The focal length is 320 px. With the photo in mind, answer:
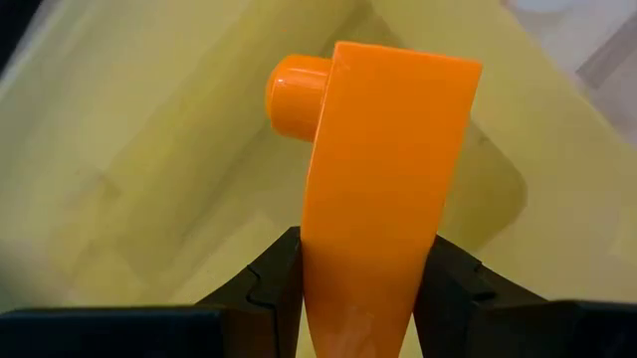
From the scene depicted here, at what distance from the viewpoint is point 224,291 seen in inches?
2.50

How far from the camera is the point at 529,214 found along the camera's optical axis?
0.506 ft

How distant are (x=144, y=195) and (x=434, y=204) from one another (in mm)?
160

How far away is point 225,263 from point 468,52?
163 mm

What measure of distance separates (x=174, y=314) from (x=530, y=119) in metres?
0.165

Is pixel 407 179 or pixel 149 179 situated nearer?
pixel 407 179

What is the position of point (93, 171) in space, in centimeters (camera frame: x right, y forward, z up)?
(-12.9, 18.1, 0.6)

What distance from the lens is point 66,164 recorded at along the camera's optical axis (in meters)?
0.182

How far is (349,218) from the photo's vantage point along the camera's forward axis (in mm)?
87

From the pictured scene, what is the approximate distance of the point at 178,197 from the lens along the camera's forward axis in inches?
6.97

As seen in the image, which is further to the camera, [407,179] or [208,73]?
[208,73]

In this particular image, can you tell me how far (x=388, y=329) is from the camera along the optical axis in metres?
0.093

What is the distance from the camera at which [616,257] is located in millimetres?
153

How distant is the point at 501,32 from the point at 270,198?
134 millimetres

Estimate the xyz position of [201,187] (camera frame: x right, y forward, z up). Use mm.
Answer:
(-65, 174, -3)

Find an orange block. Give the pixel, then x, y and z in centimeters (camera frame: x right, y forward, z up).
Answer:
(383, 168), at (1.6, 8.3, 0.4)

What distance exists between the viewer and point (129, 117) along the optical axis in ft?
0.565

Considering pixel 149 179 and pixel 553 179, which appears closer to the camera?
pixel 553 179
